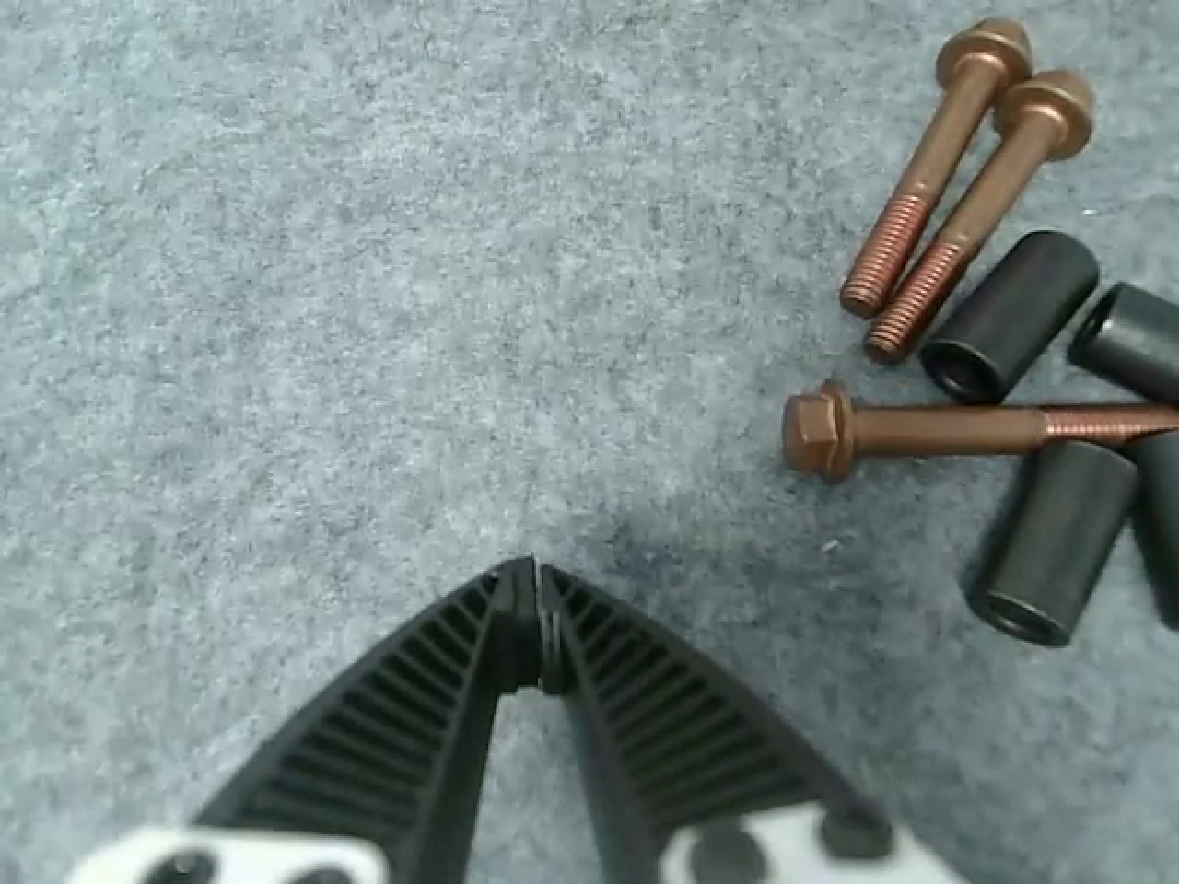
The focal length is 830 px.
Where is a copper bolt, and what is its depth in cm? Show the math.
Position in the image: (1045, 111)
Endpoints: (871, 324), (1080, 78)
Span in pixels = sqrt((1080 - 871)**2 + (324 - 78)**2) = 323 px
Physical span ~ 6.9 cm
Depth = focal length * physical span / span in pixels = 830 * 6.9 / 323 = 17.7 cm
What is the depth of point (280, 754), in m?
0.089
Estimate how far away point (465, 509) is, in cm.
17.2
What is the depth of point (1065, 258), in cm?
16.2
